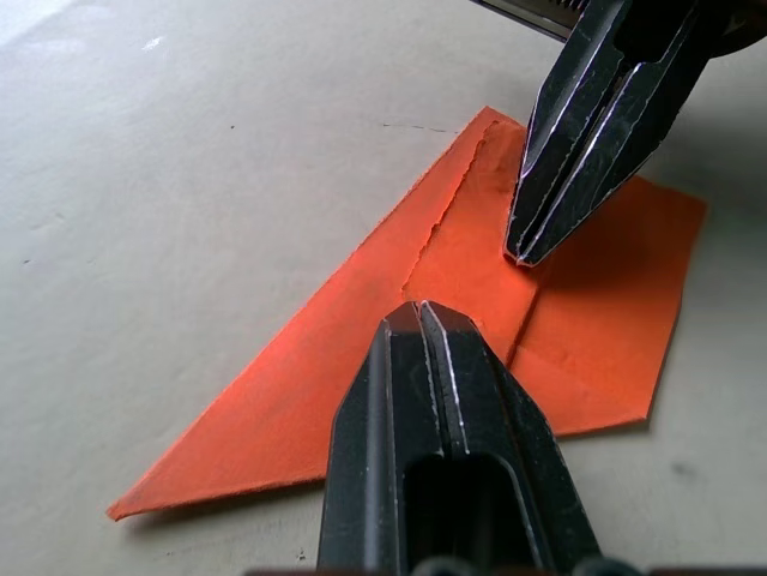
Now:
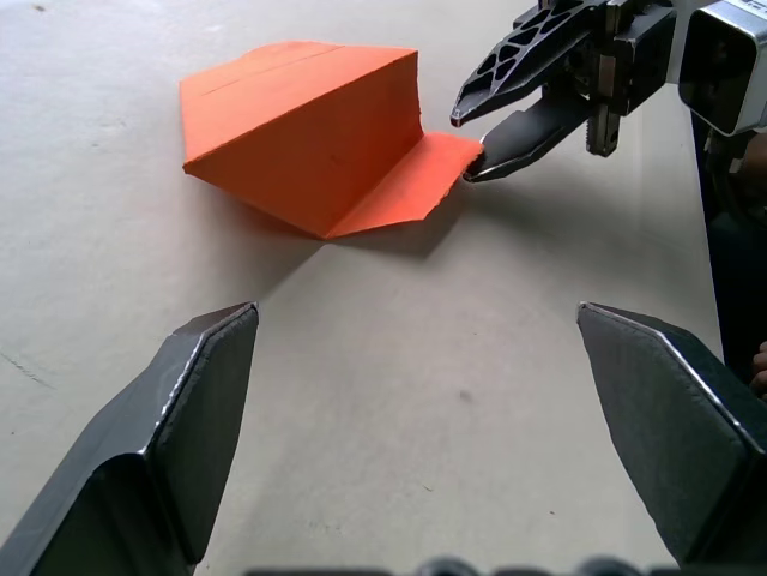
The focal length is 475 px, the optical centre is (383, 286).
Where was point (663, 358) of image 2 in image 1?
on the gripper
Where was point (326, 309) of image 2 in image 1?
hidden
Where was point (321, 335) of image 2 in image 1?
hidden
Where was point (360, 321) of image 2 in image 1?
hidden
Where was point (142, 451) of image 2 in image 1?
on the gripper
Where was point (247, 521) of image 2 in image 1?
out of view
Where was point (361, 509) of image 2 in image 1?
out of view
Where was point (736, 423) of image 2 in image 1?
on the gripper
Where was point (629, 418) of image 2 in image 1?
on the gripper
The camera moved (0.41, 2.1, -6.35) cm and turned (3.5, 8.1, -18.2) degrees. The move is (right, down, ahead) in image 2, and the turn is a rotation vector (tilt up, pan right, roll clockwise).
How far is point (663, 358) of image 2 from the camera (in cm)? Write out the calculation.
Same point in image 1: it moves with the camera, so can't triangulate
Depth ≈ 7.3 cm
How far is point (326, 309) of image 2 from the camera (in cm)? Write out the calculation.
Same point in image 1: hidden, so can't triangulate
Depth ≈ 15.9 cm
